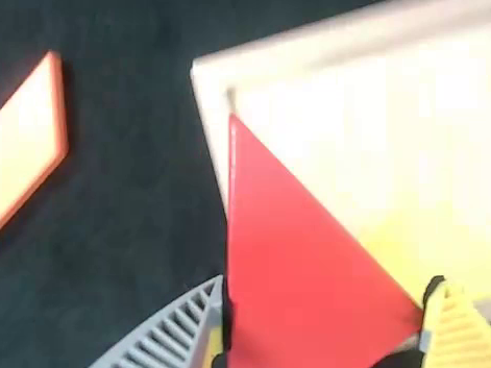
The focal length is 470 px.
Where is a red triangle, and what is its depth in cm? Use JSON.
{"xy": [321, 313], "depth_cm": 12.2}
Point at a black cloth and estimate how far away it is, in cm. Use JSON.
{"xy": [121, 230], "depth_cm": 18.5}
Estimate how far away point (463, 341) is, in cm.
10.1
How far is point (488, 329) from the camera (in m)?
0.10
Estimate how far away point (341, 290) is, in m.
0.12
